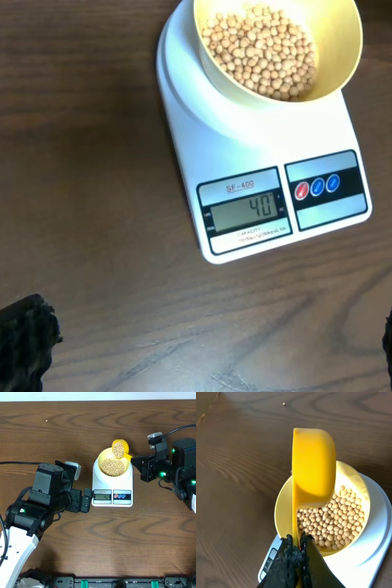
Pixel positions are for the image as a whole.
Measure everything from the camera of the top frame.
Prompt: What three-part shift, in the hand's frame, reaches the pale yellow bowl at x=339, y=66? Answer in a sentence.
Response: Seen from the gripper's frame, the fingertips reach the pale yellow bowl at x=339, y=66 by moving 0.083 metres right, 0.044 metres up and 0.199 metres forward.

Prompt: What's the left-right separation from the fingertips to the white scale at x=243, y=137? Answer in a sentence.
Response: Laterally, the white scale at x=243, y=137 lies away from the gripper tips by 0.015 metres right.

Prompt: remaining end effector advance to the white scale at x=243, y=137? Answer in a sentence.
Response: For the fingertips to be even with the white scale at x=243, y=137, the arm must advance 0.190 metres.

